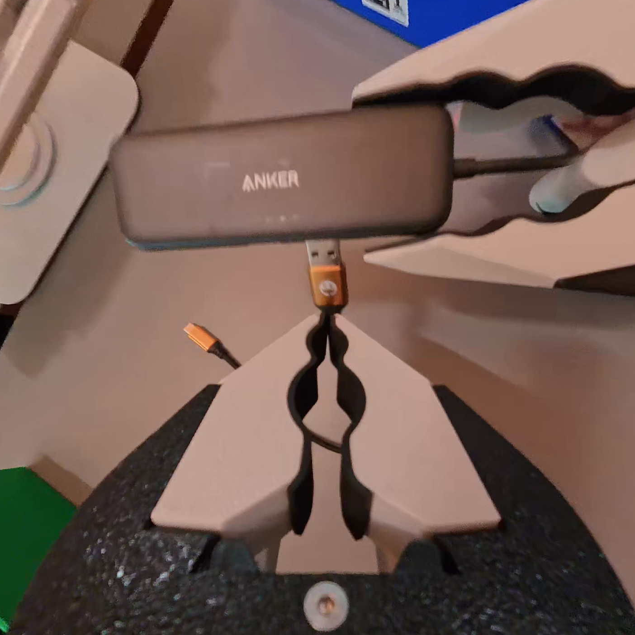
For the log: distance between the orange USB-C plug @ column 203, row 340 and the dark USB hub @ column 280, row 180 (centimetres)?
17.9 centimetres
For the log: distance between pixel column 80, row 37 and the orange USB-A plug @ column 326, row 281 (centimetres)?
38.1 centimetres
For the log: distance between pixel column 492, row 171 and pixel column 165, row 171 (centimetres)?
11.3 centimetres
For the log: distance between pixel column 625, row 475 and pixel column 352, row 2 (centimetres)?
36.8 centimetres
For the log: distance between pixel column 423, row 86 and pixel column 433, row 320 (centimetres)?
15.8 centimetres
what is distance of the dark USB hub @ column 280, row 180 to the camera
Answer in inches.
5.1 inches
